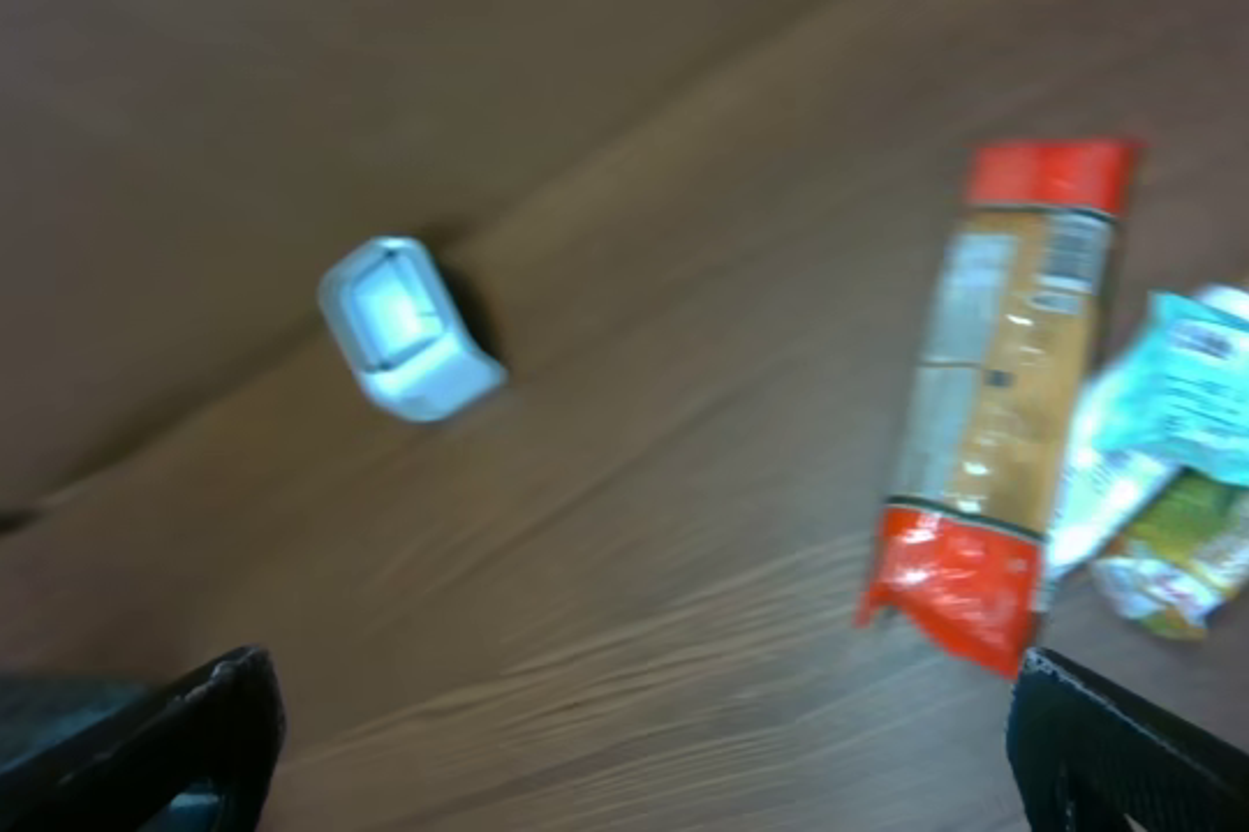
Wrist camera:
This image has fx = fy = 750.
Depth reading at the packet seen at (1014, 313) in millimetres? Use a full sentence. The packet seen at (1014, 313) sits 402 mm from the camera.
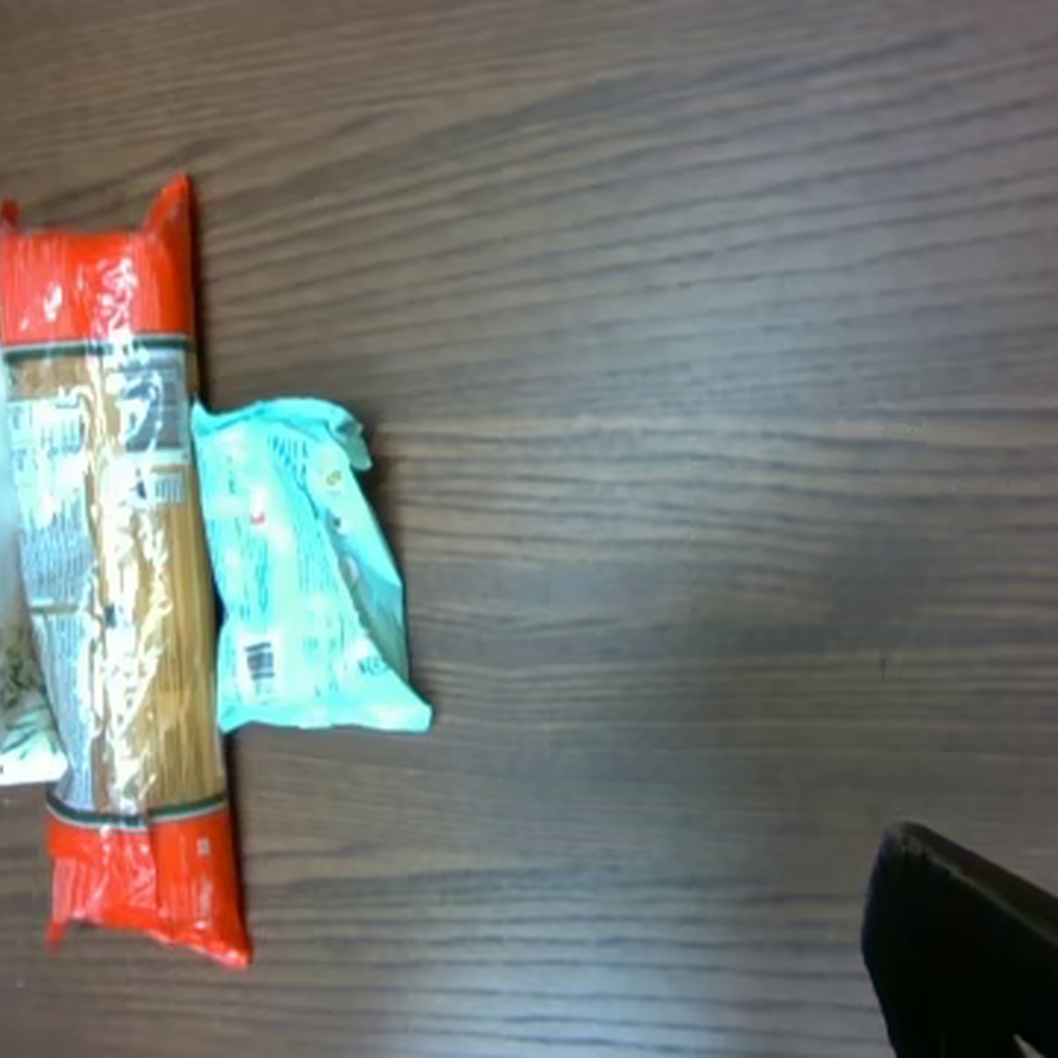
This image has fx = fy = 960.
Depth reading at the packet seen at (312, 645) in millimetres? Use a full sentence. The packet seen at (312, 645) sits 354 mm from the camera.
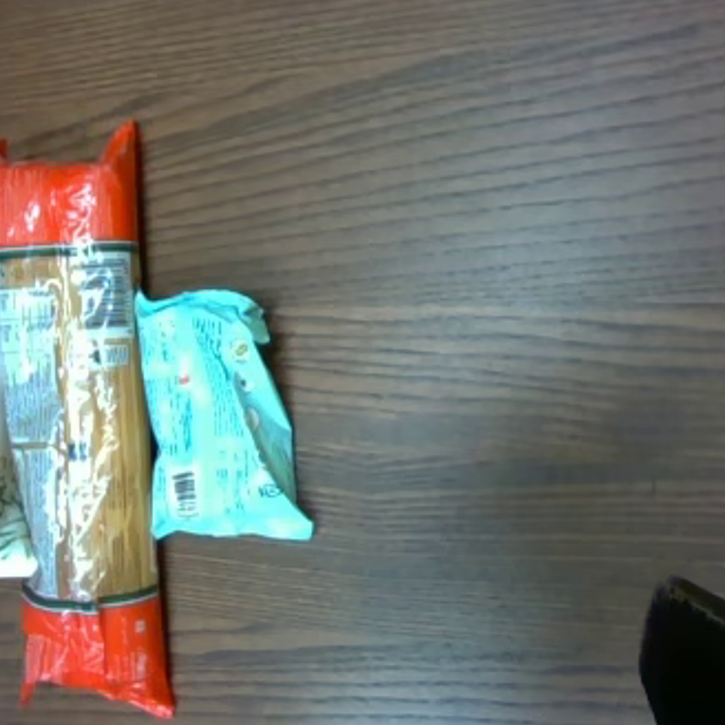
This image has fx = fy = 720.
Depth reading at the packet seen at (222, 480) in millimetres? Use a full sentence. The packet seen at (222, 480) sits 354 mm from the camera.
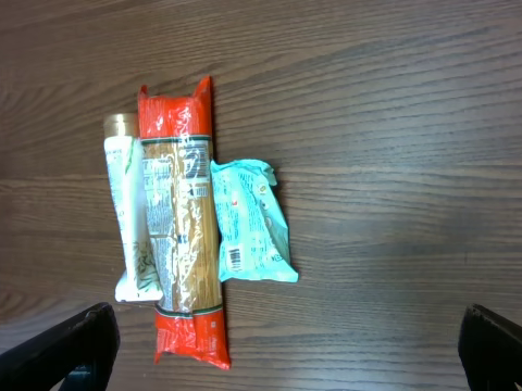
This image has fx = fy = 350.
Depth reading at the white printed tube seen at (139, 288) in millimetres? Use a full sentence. The white printed tube seen at (139, 288) sits 372 mm from the camera.
